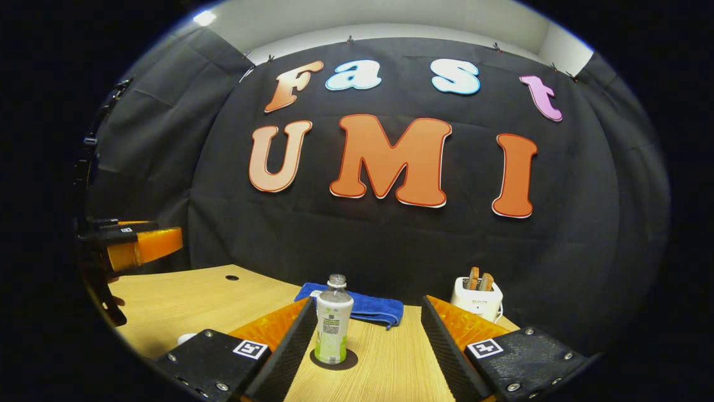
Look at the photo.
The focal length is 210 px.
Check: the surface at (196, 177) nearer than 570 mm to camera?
no
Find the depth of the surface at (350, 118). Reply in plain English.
Maybe 698 mm.
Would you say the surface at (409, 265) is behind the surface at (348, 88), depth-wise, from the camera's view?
no
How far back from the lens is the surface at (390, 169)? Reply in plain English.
623 mm.
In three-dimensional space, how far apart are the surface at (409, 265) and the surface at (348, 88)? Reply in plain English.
Somewhere around 820 mm.
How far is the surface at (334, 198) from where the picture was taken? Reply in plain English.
I'd estimate 668 mm.
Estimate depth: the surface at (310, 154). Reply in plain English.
The depth is 719 mm.
